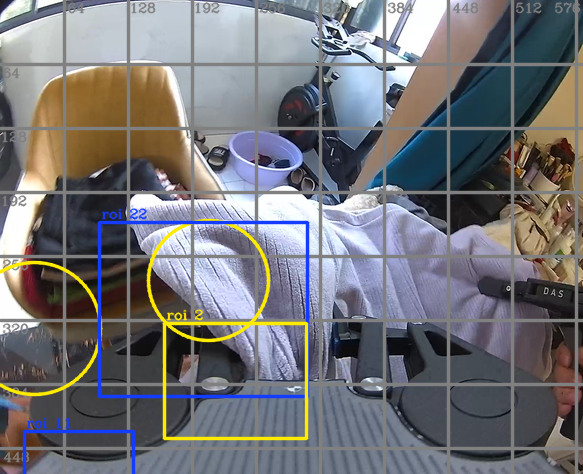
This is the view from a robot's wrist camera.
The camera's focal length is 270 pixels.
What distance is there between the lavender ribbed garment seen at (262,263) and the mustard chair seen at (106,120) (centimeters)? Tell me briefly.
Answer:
About 72.6 centimetres apart.
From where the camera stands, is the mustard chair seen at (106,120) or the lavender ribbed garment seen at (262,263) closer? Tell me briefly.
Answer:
The lavender ribbed garment is closest.
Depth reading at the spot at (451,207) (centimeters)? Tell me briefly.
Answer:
Approximately 73.0 centimetres.
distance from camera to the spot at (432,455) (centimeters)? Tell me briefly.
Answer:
Roughly 3.6 centimetres.
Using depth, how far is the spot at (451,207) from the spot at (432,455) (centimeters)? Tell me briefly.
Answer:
That's roughly 84.3 centimetres.
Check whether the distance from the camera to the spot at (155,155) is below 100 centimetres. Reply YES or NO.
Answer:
YES
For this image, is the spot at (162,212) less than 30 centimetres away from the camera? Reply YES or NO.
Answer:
YES
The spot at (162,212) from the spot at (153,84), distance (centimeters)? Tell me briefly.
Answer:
Roughly 68.7 centimetres in a straight line.
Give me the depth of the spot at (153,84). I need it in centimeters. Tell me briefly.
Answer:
It's about 56.9 centimetres away.
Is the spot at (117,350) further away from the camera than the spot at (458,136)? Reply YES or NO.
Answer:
NO
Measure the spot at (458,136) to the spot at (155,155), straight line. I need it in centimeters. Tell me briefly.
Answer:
I'd say 82.7 centimetres.
